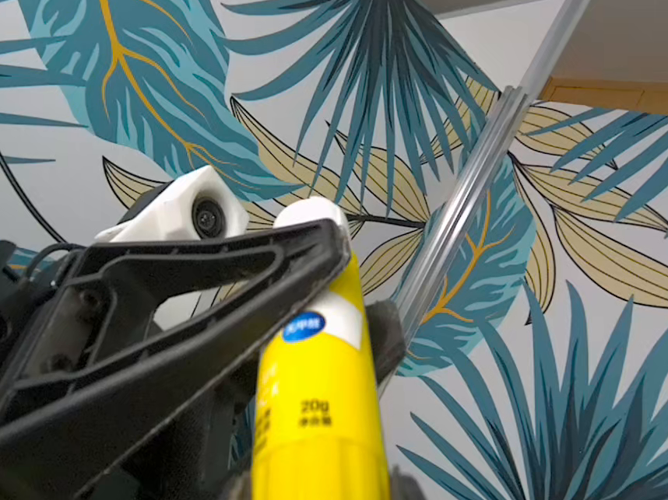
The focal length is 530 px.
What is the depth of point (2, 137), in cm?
50.7
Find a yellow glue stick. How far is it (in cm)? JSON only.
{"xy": [321, 487], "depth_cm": 8.0}
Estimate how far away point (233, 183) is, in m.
0.623
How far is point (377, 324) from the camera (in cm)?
13.5
